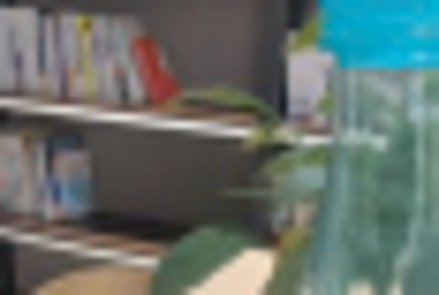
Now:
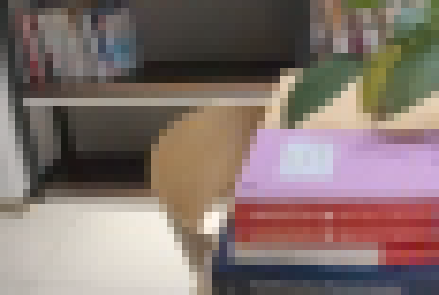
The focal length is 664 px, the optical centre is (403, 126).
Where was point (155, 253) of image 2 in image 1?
out of view
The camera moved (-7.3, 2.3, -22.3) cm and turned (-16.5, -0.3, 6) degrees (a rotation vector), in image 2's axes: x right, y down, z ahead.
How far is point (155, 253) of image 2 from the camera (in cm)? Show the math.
In image 1: out of view, so can't triangulate
Estimated depth: about 196.9 cm
